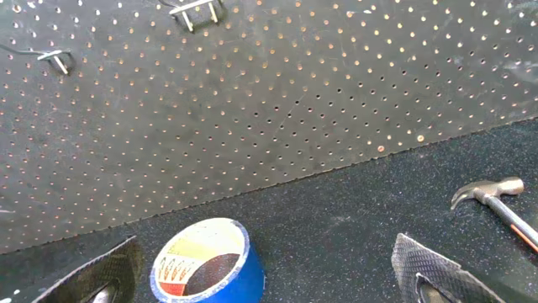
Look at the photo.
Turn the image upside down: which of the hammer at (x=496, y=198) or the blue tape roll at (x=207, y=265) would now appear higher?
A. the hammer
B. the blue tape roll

B. the blue tape roll

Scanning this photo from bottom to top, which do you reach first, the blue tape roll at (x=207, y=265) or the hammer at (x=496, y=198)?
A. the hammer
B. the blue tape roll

B. the blue tape roll

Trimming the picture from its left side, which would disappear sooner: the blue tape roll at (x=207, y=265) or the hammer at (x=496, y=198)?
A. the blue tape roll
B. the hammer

A. the blue tape roll

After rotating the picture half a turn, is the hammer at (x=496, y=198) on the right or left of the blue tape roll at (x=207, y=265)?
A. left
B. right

A. left

